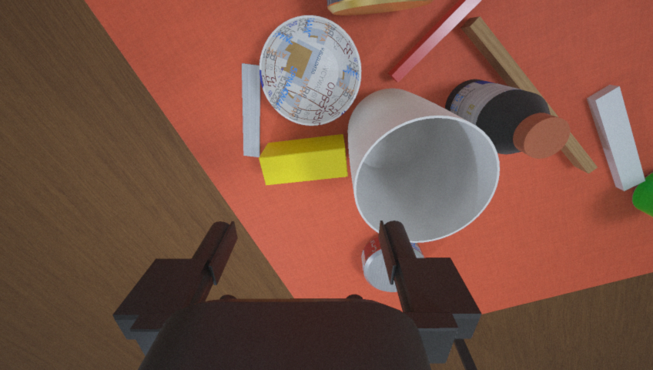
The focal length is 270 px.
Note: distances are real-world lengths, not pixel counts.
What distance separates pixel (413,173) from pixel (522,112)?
11cm.
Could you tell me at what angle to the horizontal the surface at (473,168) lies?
89°.
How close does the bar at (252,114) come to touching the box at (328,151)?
1cm.
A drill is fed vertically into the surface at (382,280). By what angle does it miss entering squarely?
0°.
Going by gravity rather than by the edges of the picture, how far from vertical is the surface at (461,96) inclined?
0°.
